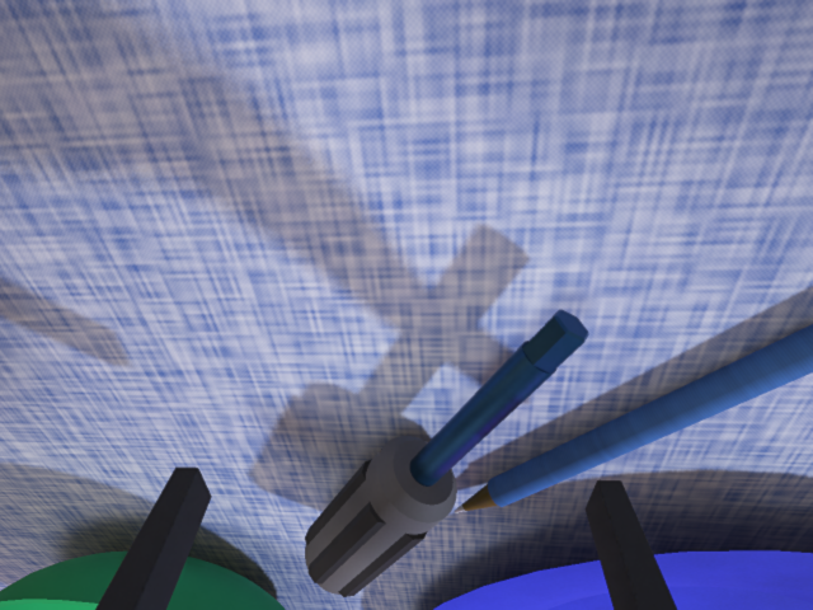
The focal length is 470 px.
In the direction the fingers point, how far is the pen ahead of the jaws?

about 0.5 inches

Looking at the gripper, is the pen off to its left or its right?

right

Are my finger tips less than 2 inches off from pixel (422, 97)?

no

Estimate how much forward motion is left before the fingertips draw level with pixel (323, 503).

about 0.9 inches

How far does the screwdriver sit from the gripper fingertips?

about 0.3 inches

